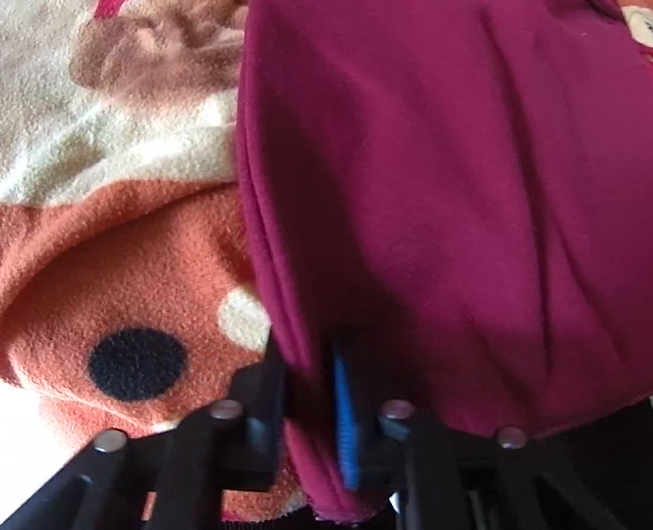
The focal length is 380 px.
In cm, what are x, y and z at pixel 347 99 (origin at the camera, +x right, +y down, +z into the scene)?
(0.9, -6.6, 14.0)

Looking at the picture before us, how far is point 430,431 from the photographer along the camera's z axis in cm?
7.3

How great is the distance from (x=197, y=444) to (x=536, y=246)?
0.450 feet

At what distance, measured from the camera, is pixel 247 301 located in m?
0.118

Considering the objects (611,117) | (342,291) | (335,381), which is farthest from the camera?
(611,117)

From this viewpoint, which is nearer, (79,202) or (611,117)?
(79,202)

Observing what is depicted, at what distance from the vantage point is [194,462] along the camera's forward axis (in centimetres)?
6.1

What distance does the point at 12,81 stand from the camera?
0.118 metres

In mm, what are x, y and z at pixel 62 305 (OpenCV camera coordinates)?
(-93, 16, 108)

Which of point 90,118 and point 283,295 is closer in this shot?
point 283,295

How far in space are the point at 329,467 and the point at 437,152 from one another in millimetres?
118

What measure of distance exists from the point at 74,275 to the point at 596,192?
0.773 ft

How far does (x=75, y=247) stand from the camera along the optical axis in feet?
0.357

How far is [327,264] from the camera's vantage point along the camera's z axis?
0.397 feet

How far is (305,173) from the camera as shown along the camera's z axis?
0.411ft

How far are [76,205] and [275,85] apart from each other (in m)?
0.084

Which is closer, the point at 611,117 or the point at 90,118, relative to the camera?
the point at 90,118

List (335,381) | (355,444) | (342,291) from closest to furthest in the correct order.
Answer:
(355,444)
(335,381)
(342,291)

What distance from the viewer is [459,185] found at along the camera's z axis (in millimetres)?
134

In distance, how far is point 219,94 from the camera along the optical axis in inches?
5.25

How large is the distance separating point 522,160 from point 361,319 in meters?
0.098

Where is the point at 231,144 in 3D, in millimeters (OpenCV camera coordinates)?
(-32, -41, 120)

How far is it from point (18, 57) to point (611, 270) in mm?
317
